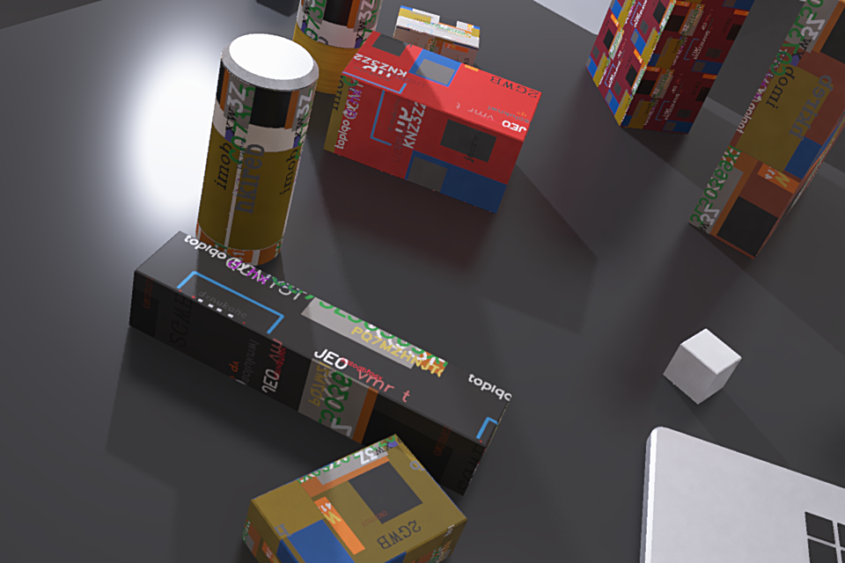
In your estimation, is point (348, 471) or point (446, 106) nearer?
point (348, 471)

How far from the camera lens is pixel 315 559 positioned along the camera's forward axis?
0.46 m

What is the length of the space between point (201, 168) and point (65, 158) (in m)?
0.09

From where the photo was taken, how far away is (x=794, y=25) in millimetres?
689

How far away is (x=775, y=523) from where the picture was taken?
569 mm

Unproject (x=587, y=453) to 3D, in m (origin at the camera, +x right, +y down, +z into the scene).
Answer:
(0.093, 0.097, 0.589)

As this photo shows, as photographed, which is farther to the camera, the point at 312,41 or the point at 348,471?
the point at 312,41

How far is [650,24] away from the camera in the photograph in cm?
84.2

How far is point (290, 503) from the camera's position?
1.557ft

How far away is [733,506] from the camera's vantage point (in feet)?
1.87

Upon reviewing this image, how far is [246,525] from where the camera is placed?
0.48 m

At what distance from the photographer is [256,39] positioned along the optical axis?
0.57 metres

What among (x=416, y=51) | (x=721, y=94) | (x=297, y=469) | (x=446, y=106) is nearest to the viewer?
(x=297, y=469)

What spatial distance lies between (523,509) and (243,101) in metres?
0.26

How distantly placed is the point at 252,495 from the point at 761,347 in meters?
0.37

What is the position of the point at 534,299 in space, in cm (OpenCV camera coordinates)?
(7.3, 1.2, 68.0)

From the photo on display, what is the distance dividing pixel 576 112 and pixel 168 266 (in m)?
0.44

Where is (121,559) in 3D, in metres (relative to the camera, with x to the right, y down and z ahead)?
(-0.135, 0.125, 0.468)

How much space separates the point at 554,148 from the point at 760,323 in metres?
0.21

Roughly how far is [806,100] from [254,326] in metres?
0.41

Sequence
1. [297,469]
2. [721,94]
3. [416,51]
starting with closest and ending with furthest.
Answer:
[297,469] < [416,51] < [721,94]

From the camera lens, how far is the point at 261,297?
55.5 cm

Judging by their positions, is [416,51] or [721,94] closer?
[416,51]
